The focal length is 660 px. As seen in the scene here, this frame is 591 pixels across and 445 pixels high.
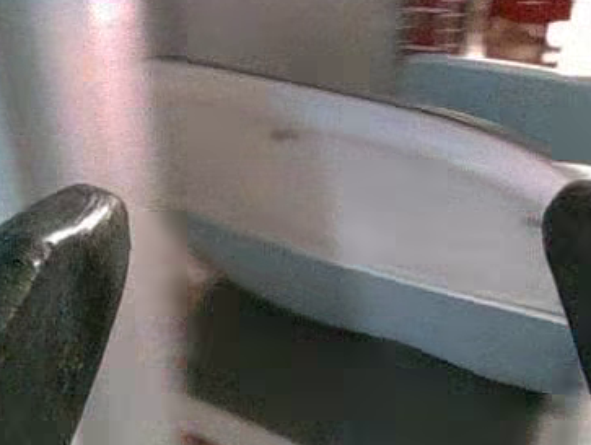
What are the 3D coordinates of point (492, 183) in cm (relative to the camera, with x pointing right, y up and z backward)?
(11.0, 2.2, -36.9)

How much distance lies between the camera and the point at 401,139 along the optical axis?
38.1cm

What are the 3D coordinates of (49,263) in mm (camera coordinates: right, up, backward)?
(-27, -4, -73)

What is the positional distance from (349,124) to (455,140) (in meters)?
0.064

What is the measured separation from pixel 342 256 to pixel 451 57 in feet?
1.355

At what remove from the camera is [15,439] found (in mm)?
67

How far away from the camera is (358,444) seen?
1.882 feet

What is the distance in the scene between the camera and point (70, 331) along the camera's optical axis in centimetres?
7.9

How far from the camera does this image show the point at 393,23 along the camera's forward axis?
899 mm

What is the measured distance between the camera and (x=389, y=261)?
1.501 feet

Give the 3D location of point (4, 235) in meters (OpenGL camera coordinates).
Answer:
(-0.033, -0.001, -0.075)

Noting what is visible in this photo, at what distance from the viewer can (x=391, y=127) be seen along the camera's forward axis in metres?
0.381

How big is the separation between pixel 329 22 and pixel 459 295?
1.920 feet

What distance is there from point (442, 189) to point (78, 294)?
13.00 inches

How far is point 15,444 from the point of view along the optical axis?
0.221 feet

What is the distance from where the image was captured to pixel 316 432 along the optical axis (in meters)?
0.581
